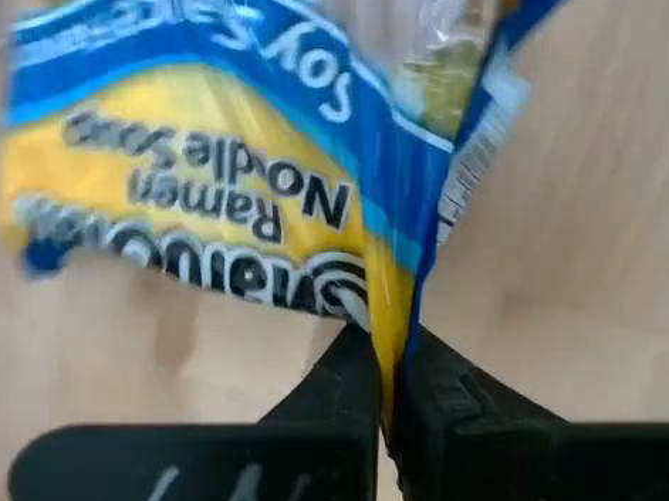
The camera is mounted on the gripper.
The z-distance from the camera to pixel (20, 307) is 0.14m.
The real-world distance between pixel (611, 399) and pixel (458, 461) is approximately 0.10m.
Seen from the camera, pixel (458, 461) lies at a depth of 0.06m.
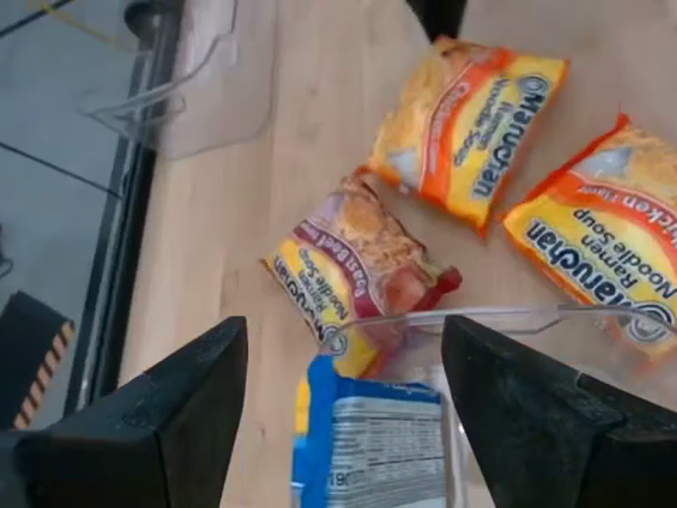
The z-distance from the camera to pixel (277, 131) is 0.45m.
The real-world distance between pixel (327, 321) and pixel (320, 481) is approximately 0.13m.
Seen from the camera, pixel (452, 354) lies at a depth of 0.11m.
